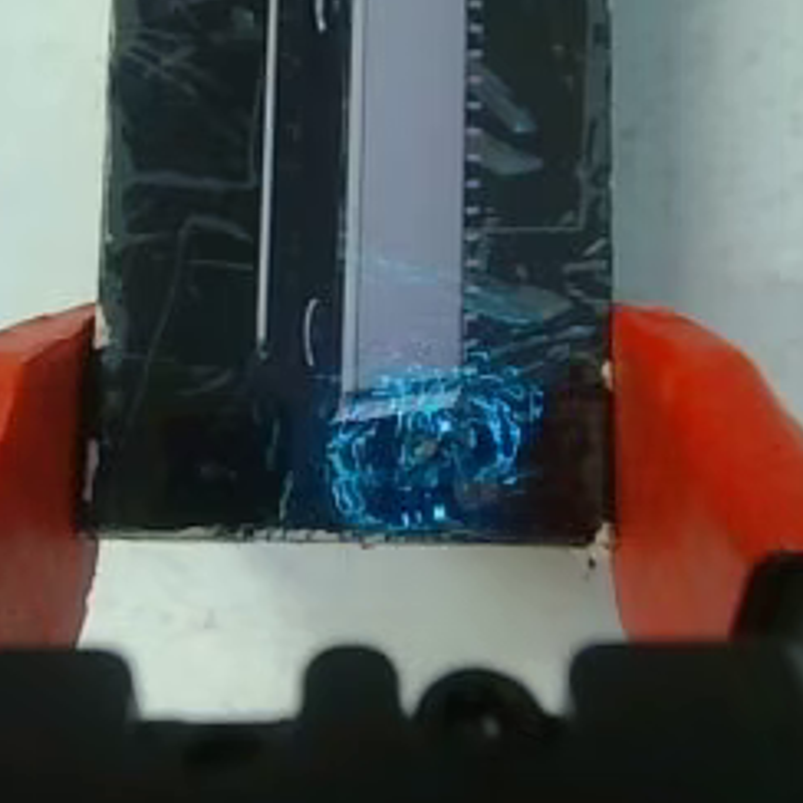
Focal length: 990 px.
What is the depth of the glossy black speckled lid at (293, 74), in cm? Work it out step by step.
Actual size ≈ 5.7 cm
Edge pixels: (110, 74), (610, 74)
Size in the image = 610 - 110 = 500 px
Distance = focal length * actual size / size in the image = 990 * 5.7 / 500 = 11.3 cm
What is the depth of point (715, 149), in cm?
13.3
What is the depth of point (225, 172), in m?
0.11
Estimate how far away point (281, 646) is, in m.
0.15
